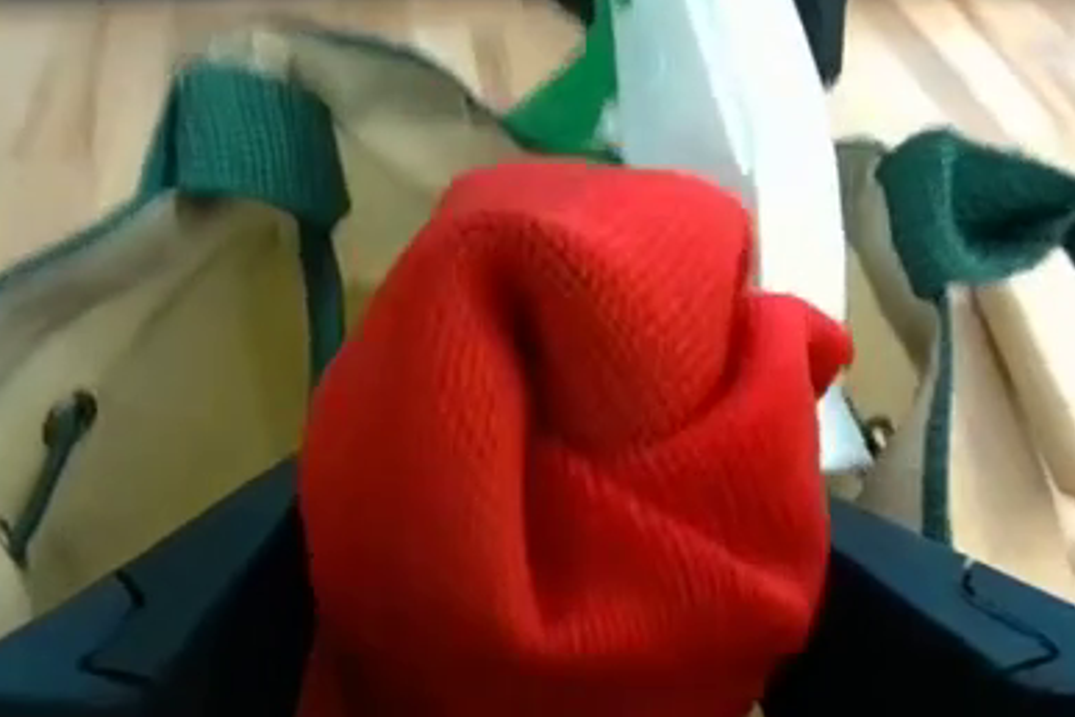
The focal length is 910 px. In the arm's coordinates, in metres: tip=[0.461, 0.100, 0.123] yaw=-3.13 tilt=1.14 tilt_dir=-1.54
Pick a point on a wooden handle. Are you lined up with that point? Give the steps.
Wooden handle: pixel (1037, 337)
Going straight down, the gripper lands at: (535, 498)
Gap right in the picture ~ 0.177 m
Gap up in the picture ~ 0.144 m
Picture right, in the arm's axes = (cos(yaw), sin(yaw)) = (cos(-3.13), sin(-3.13)) = (-1.000, -0.012)
Picture up, in the arm's axes = (-sin(yaw), cos(yaw)) = (0.012, -1.000)
Move = gap right * picture right + gap up * picture up = 0.177 * (-1.000, -0.012) + 0.144 * (0.012, -1.000) = (-0.175, -0.146) m
Target = tip + move = (0.461, 0.100) + (-0.175, -0.146) = (0.286, -0.046) m
Distance to move = sqrt((-0.175)**2 + (-0.146)**2) = 0.228 m
Lined up (within 0.02 m)? 0.228 >= 0.02, so no
